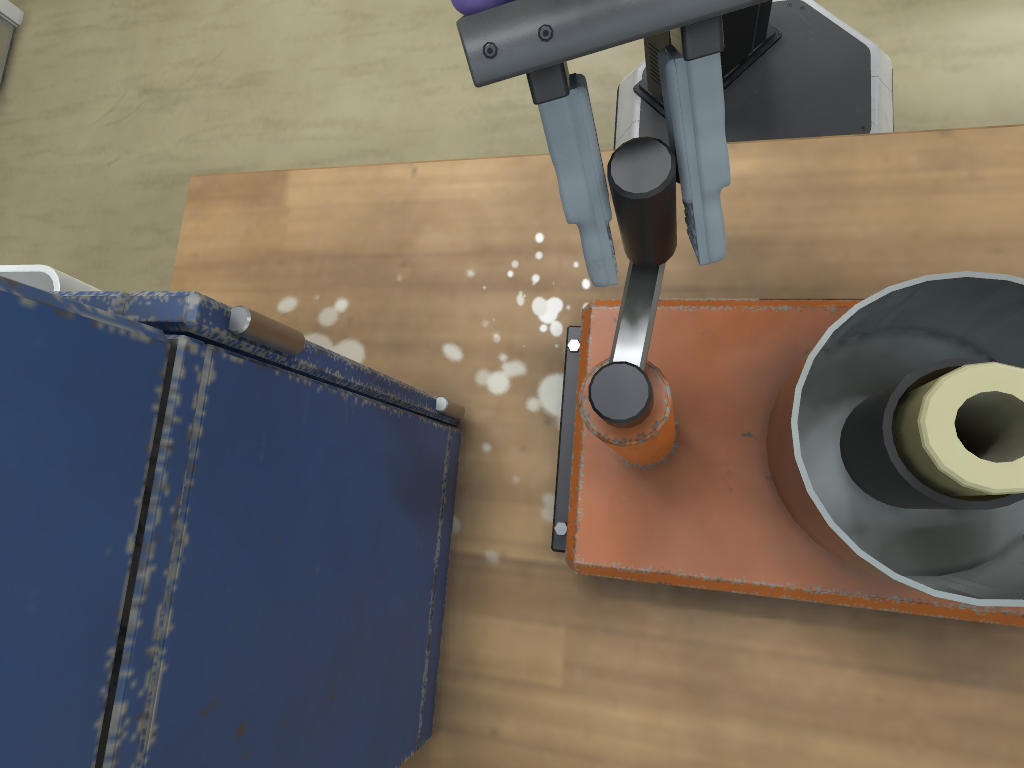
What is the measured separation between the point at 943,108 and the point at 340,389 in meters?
1.485

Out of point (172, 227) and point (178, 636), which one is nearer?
point (178, 636)

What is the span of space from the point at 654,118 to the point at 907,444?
1035 millimetres

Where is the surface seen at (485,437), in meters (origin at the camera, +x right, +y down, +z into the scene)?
(-0.022, 0.044, 0.519)

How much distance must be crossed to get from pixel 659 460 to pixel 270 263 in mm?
414

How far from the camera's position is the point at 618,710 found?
45.5 cm

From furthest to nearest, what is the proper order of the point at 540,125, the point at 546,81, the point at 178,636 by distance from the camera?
1. the point at 540,125
2. the point at 178,636
3. the point at 546,81

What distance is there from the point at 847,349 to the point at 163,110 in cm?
207.1

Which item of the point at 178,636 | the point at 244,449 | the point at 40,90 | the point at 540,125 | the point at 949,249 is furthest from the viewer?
the point at 40,90

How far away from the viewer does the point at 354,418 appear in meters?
0.352

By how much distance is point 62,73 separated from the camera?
2004 millimetres

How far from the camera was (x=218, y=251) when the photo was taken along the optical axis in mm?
625

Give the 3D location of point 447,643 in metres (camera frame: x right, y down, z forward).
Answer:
(-0.051, 0.205, 0.496)

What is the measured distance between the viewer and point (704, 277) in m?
0.496

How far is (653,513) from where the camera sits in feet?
1.397

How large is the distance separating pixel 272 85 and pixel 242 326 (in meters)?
1.816

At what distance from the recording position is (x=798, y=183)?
49.1cm

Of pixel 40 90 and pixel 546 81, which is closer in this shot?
pixel 546 81

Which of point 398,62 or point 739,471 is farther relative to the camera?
point 398,62

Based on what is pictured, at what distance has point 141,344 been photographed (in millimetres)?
213

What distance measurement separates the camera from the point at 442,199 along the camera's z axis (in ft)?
1.871

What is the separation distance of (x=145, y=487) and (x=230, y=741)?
0.121 metres

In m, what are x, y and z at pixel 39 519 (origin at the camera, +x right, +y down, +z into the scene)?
(-0.136, 0.039, 0.181)
